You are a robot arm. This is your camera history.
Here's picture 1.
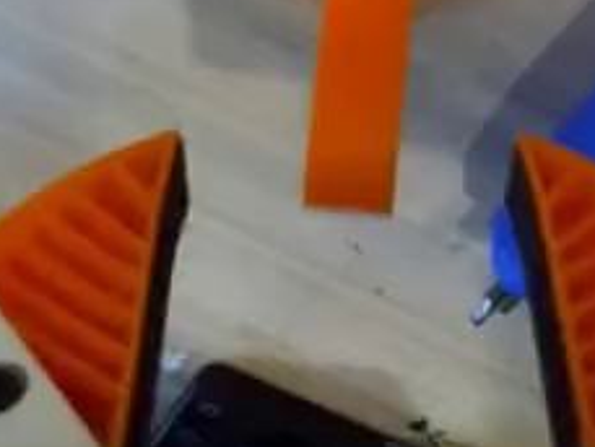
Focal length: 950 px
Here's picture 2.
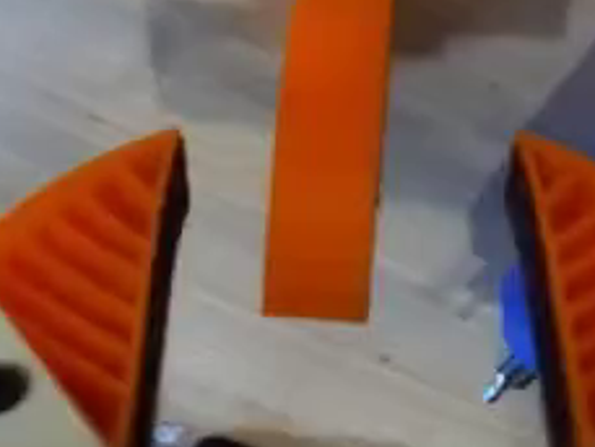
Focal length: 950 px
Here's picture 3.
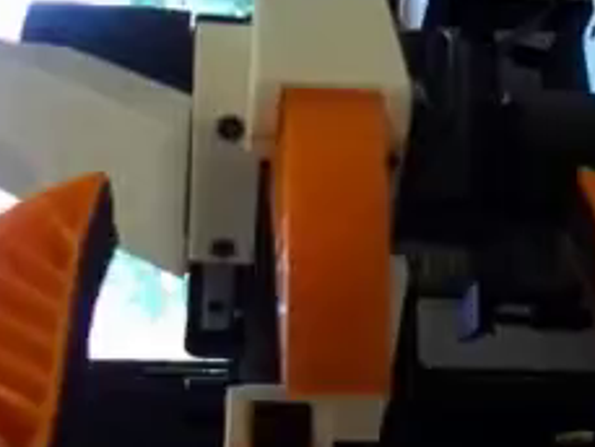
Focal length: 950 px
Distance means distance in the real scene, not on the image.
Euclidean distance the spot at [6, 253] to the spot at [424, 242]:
10.8 inches.
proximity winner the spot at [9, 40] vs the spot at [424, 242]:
The spot at [9, 40].
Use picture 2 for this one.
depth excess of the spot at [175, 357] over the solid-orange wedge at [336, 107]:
5.7 inches.
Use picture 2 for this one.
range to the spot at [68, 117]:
10.6 inches.
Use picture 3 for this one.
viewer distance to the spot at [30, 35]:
12.9 inches.
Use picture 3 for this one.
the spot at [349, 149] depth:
7.3 inches.
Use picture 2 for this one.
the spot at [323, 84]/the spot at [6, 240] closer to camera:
The spot at [6, 240].
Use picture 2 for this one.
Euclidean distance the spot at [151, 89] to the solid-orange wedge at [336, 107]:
3.8 inches.
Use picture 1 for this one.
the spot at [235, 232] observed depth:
13.2 inches.
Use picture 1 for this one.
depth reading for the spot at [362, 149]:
8.1 inches.
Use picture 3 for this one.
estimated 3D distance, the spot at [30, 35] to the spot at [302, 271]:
7.4 inches.
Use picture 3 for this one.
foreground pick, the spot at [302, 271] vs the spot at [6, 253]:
The spot at [6, 253].
